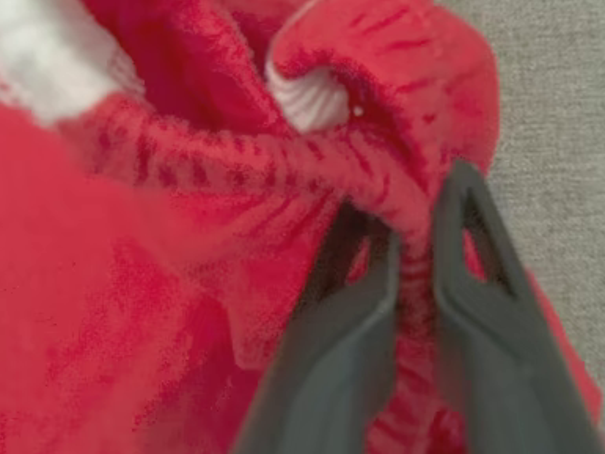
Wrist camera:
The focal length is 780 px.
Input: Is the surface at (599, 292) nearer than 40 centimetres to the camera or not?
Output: yes
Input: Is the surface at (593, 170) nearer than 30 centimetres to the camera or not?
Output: yes
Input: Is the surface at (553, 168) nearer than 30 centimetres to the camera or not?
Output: yes
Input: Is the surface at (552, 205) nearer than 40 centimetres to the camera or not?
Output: yes
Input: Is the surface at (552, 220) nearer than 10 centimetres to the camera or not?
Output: no
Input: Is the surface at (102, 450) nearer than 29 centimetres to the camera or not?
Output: yes
